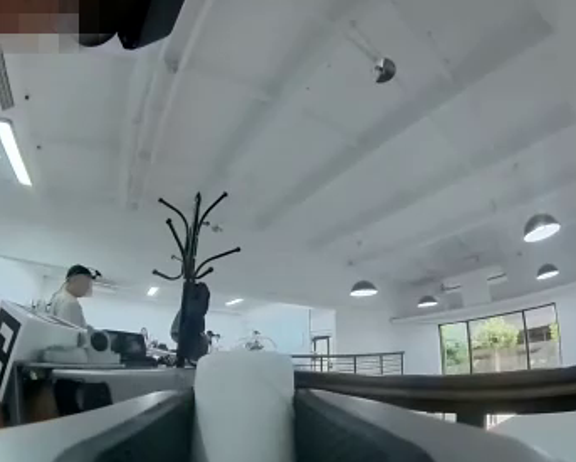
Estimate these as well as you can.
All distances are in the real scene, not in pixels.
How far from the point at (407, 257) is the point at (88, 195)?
Close to 760 centimetres.
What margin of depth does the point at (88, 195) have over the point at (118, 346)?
267 centimetres more distance.
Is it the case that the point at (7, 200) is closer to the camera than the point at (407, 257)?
yep
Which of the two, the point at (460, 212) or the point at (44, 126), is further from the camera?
It's the point at (460, 212).
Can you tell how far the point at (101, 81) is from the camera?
It's roughly 241 centimetres from the lens.
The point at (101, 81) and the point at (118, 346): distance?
I'd say 306 centimetres.
